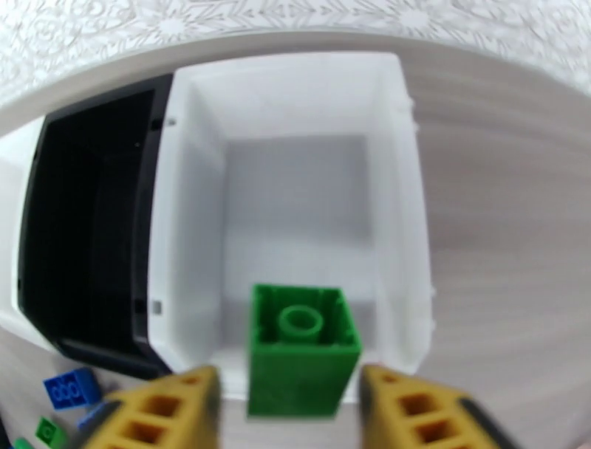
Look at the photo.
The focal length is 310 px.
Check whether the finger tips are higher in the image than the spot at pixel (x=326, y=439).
yes
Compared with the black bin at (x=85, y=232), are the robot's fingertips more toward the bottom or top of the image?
bottom
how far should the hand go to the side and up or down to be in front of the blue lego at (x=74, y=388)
left 7.4 inches and down 4.7 inches
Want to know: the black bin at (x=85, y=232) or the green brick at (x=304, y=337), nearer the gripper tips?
the green brick
